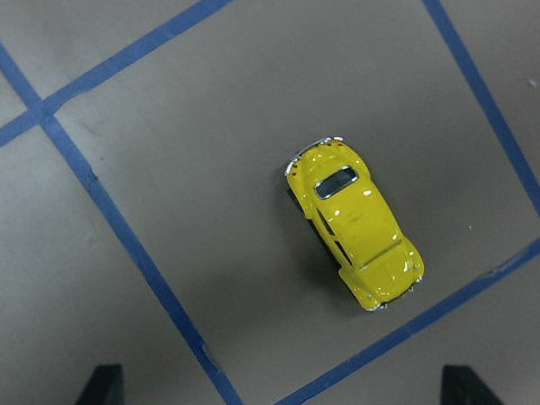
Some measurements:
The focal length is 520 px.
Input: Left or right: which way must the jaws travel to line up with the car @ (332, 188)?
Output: Right
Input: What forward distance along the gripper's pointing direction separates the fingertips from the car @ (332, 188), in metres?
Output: Approx. 0.146 metres
